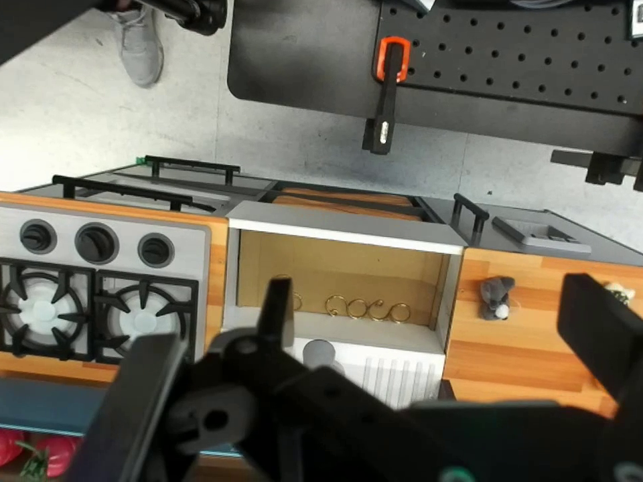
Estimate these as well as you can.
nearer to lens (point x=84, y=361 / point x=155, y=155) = Point x=84, y=361
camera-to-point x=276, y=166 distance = 1.24 meters
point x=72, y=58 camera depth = 1.20 meters
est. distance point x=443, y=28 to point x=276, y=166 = 0.80 meters
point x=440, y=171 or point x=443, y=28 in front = Point x=443, y=28
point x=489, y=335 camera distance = 0.69 meters
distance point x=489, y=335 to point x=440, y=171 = 0.64 meters
